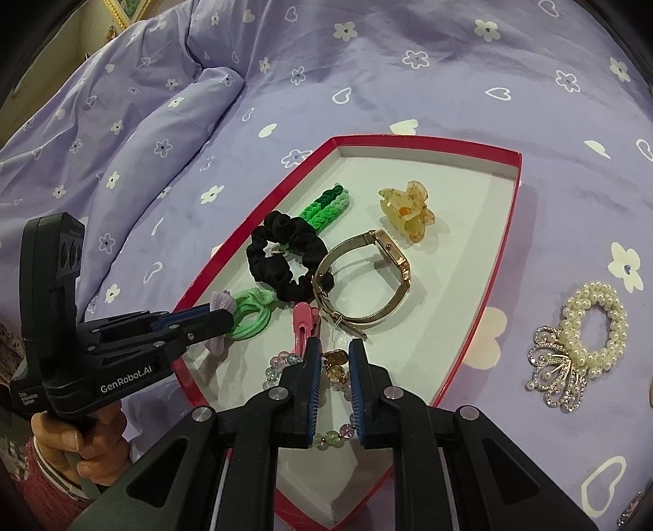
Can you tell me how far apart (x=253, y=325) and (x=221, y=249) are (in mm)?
86

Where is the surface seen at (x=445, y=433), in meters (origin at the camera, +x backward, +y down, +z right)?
(-0.060, 0.047, 0.035)

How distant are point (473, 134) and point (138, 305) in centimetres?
44.6

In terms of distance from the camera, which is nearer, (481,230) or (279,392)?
(279,392)

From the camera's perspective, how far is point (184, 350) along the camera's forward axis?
0.131 metres

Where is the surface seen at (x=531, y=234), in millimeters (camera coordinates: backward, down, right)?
(-134, -33, 142)

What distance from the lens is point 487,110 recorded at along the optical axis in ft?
0.659

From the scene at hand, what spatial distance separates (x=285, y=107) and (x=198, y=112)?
255 mm

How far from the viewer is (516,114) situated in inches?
7.05

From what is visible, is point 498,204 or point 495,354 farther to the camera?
point 498,204

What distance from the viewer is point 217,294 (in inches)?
7.29

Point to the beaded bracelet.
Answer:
(335, 439)

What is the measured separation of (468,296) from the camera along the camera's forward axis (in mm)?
134

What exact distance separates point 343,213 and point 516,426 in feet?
0.682

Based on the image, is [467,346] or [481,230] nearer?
[467,346]

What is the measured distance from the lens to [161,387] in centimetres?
17.0

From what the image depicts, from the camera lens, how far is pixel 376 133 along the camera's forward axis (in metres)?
0.273

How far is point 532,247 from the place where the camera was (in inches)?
5.11
